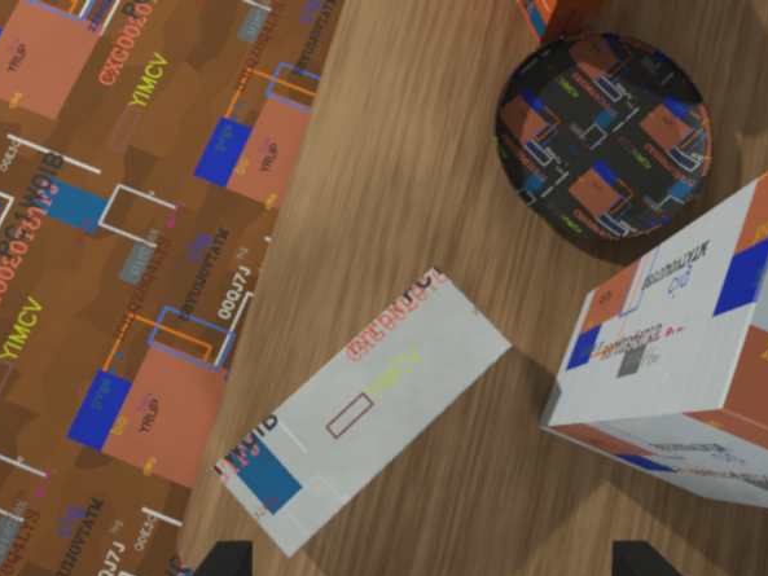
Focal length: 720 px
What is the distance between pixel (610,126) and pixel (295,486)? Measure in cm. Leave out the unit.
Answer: 29
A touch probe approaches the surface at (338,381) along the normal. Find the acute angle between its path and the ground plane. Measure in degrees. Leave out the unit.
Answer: 90
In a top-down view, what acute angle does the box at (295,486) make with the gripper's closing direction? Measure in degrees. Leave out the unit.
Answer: 43
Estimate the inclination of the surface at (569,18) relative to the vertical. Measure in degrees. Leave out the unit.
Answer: 0
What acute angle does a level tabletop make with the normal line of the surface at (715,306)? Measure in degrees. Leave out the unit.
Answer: 0
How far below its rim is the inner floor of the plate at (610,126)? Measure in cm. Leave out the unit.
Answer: 1
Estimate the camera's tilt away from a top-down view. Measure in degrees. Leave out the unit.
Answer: 12
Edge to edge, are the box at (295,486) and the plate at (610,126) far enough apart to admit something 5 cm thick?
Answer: Yes
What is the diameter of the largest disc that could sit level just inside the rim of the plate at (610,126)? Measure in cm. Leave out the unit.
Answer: 13
